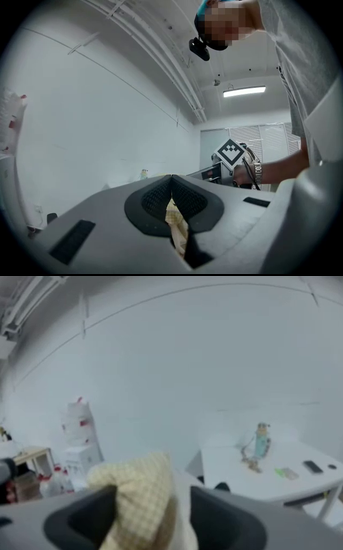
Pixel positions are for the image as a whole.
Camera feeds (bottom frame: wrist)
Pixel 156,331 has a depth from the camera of 101 centimeters.
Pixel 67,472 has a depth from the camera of 119 centimeters.
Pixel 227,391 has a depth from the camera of 98 centimeters.
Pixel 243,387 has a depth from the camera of 95 centimeters.
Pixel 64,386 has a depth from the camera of 127 centimeters.
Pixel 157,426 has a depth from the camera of 111 centimeters.
